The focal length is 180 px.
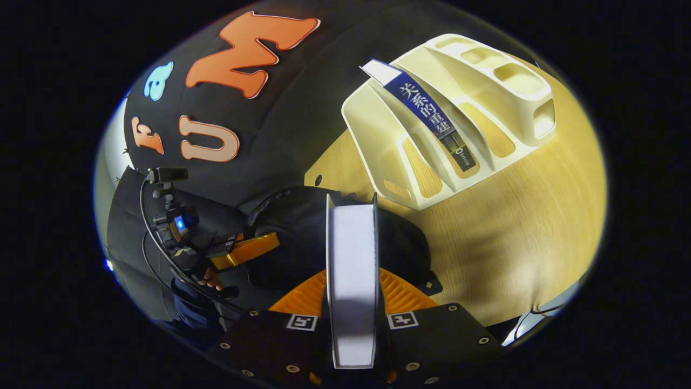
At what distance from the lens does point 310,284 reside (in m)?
0.109

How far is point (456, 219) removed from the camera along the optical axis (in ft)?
0.807

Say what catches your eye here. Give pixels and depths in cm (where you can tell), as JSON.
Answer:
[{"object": "white book", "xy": [351, 270], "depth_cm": 10.6}, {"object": "schoolbag", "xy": [302, 232]}, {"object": "bookshelf", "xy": [468, 119], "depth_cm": 15.0}]

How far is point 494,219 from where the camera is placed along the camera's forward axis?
0.623 ft

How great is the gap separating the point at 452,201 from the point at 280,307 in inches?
11.70

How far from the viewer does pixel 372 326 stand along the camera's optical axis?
0.086 metres

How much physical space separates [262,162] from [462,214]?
2.528 feet

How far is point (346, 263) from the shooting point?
0.355 ft

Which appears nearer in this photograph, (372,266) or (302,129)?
(372,266)

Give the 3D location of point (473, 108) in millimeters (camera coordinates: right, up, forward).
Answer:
(269, 218, 242)

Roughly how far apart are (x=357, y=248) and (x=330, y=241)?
20mm

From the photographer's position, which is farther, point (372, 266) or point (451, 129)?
point (451, 129)

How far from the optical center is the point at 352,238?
0.376 feet

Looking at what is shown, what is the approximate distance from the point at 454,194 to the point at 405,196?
9.6 cm

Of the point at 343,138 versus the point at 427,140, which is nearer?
the point at 427,140

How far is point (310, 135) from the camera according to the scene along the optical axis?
2.035ft

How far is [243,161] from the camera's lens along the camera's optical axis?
0.660 m

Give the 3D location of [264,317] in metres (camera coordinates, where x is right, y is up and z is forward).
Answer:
(-0.041, -0.066, 0.059)
